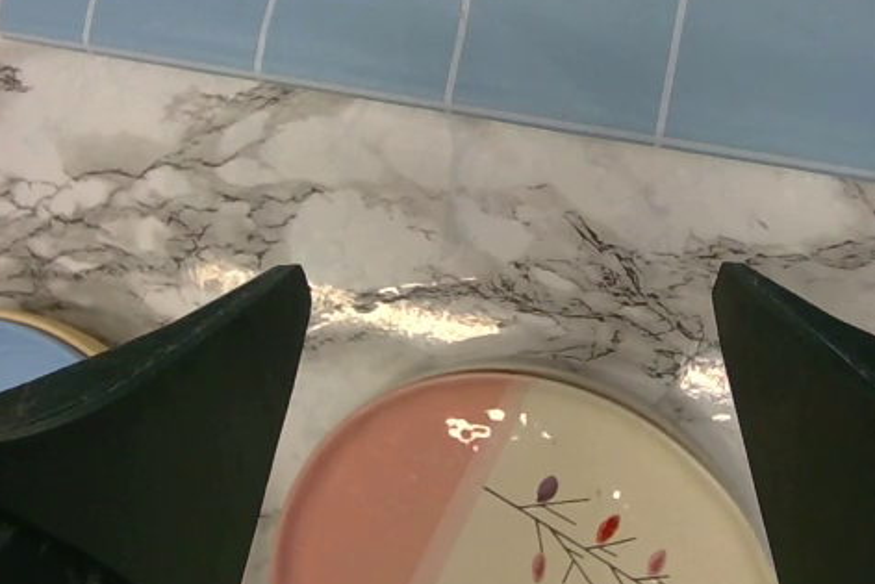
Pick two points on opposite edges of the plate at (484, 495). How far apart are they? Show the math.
Actual size ≈ 17.8 cm
Edges: (290, 498), (729, 498)
Size in pixels = 729 - 290 = 439 px
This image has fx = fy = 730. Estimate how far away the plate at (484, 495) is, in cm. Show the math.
Distance from the camera = focal length × actual size / size in pixels = 730 × 17.8 / 439 = 29.6 cm
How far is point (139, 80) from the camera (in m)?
0.318
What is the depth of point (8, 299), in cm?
34.6
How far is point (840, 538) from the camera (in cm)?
8.8
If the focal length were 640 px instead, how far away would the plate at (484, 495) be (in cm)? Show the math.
Distance from the camera = focal length × actual size / size in pixels = 640 × 17.8 / 439 = 25.9 cm
